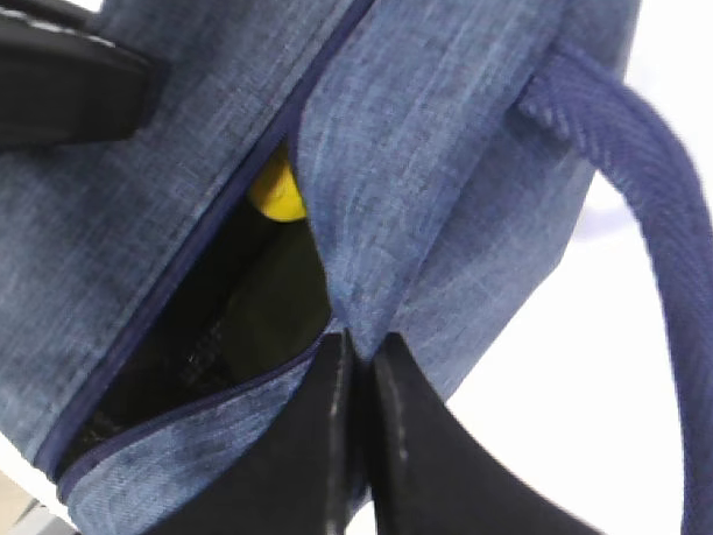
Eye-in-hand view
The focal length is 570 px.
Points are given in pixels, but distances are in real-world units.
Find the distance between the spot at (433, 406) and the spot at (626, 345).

25.7 cm

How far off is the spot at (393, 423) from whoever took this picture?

8.4 cm

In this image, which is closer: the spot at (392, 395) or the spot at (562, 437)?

The spot at (392, 395)

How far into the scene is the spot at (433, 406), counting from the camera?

8.8 cm

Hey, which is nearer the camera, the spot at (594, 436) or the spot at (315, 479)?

The spot at (315, 479)

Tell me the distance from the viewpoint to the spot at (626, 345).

30.7 cm

